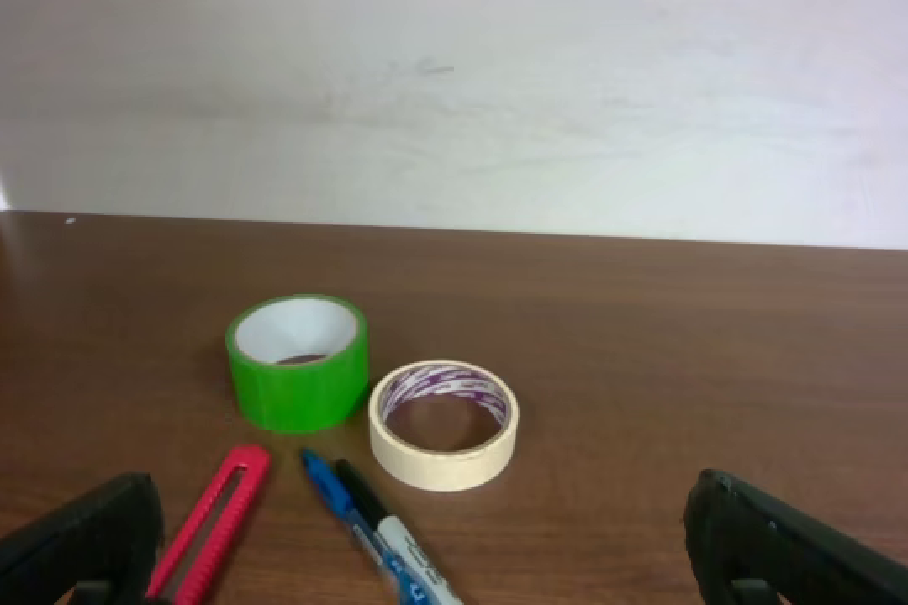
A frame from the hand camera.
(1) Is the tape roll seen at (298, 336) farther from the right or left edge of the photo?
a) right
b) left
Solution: a
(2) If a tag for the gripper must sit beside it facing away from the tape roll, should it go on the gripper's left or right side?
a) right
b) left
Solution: a
